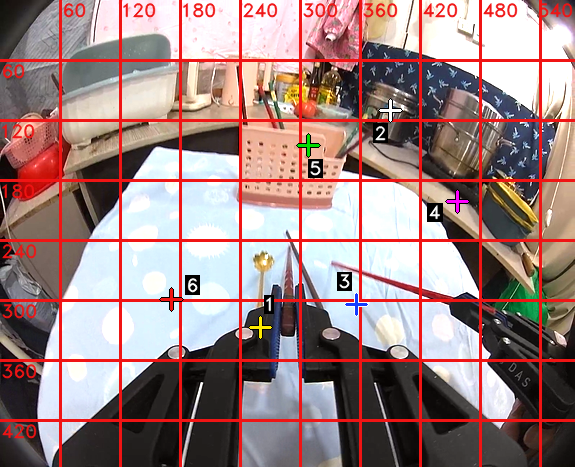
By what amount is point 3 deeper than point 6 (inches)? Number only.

1.6

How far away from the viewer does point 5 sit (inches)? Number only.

13.1

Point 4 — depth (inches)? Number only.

22.8

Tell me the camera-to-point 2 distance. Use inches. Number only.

29.7

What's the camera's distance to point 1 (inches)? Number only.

3.3

